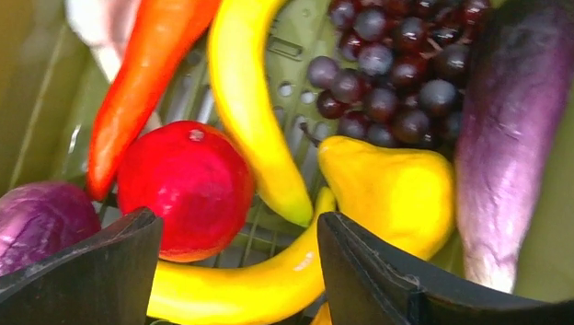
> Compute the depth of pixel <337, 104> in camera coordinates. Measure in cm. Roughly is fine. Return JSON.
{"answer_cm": 25}
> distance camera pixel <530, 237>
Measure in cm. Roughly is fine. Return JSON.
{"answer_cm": 20}
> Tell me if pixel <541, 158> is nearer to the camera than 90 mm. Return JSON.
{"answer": false}
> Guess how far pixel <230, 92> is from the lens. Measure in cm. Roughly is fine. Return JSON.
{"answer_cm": 22}
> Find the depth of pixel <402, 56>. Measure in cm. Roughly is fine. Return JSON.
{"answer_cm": 24}
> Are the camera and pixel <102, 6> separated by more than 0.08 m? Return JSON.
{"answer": true}
